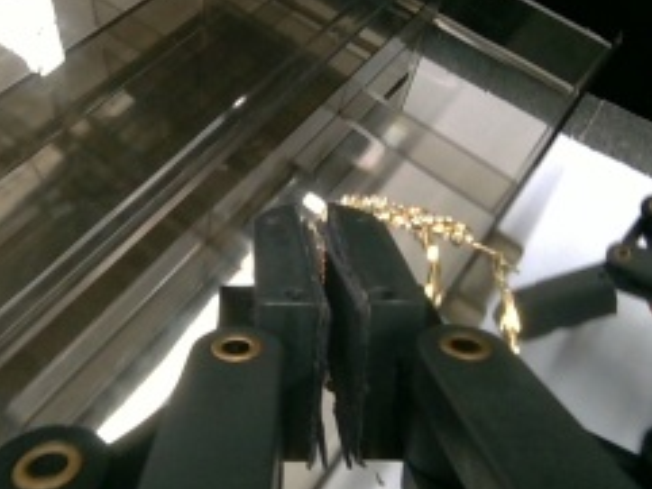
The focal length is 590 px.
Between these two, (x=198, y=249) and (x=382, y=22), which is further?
(x=382, y=22)

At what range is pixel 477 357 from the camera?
7.3 centimetres

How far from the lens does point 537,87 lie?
0.255 m

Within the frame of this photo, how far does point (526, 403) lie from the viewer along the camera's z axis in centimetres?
6.6

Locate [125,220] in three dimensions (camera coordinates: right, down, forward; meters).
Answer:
(-0.048, -0.006, 0.136)

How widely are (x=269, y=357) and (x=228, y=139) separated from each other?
0.323 ft

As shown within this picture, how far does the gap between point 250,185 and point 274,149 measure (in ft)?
0.046

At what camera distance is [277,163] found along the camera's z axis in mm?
197

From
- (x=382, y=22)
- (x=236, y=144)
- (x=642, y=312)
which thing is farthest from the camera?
(x=642, y=312)

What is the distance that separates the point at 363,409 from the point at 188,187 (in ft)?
0.282

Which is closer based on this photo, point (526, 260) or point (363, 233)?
point (363, 233)

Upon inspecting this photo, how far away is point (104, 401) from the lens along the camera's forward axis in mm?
205

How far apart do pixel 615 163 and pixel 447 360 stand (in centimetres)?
28.8

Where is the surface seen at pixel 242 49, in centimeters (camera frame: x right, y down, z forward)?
(-3.7, -8.5, 25.0)

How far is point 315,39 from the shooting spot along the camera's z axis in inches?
7.07

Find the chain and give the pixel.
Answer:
[436,233]

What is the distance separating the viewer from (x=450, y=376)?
0.227 ft

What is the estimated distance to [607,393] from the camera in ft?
0.840

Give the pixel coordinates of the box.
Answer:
[87,168]
